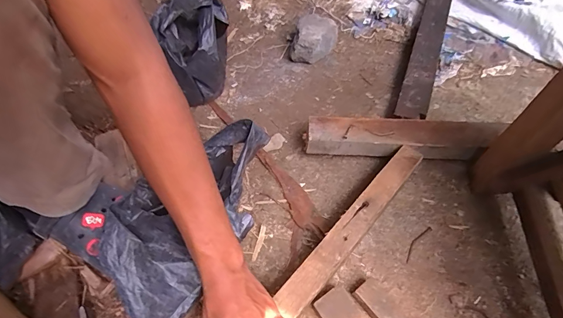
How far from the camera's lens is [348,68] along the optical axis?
29.65 inches

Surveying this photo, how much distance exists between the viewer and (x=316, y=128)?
0.585m

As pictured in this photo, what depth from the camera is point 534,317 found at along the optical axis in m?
0.471

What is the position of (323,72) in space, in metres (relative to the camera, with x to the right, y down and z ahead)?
(0.091, -0.186, 0.744)

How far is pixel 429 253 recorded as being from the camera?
52.6 centimetres

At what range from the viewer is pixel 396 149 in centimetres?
57.0

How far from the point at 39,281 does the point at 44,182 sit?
26.7cm

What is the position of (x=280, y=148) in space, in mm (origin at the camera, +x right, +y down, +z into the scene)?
(-2, -19, 639)

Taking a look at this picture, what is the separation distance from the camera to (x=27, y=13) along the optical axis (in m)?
0.225

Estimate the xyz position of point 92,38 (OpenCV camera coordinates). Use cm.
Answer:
(-14.4, -9.2, 26.5)

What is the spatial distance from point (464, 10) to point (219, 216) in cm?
79.7

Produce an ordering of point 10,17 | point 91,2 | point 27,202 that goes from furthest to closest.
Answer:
point 27,202 > point 91,2 > point 10,17

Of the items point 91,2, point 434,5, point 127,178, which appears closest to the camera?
point 91,2

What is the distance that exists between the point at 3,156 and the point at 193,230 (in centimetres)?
18.2

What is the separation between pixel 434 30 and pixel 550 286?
20.77 inches

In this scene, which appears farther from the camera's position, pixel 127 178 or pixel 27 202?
pixel 127 178

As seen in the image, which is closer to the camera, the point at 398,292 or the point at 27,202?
the point at 27,202

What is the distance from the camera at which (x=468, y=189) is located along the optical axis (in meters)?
0.576

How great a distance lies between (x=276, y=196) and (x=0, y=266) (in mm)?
397

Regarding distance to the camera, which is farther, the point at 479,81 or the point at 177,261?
the point at 479,81

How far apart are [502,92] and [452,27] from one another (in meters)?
0.220

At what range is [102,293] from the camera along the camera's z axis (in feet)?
1.688

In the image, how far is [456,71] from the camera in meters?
0.716
